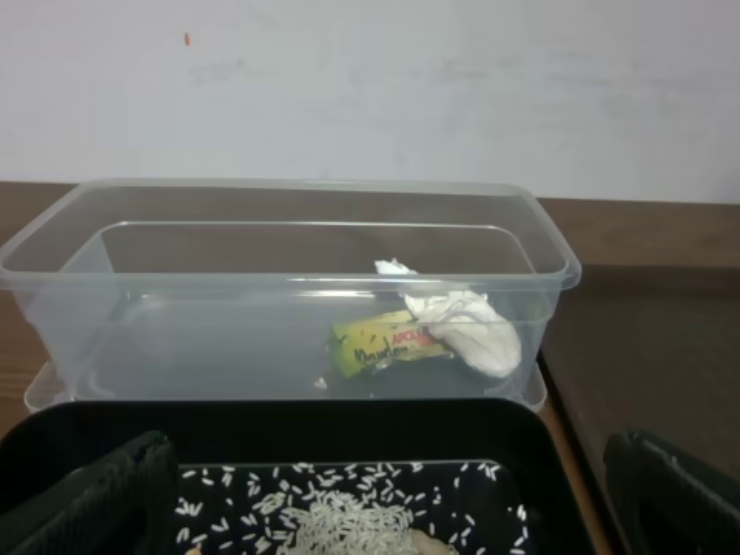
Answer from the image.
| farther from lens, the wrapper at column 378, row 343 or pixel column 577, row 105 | pixel column 577, row 105 |
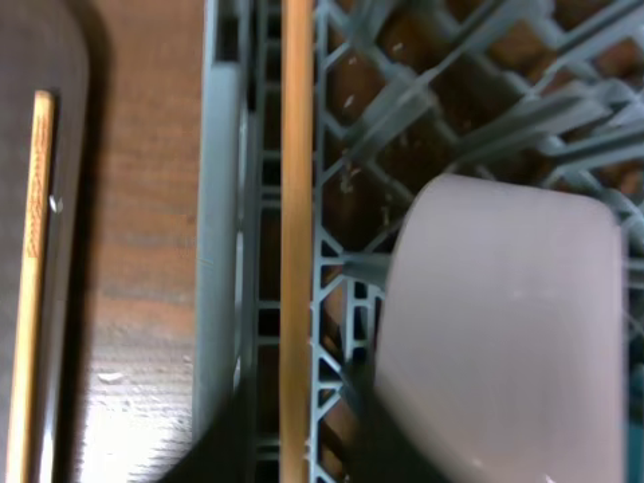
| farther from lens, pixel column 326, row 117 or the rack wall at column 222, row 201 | pixel column 326, row 117 |
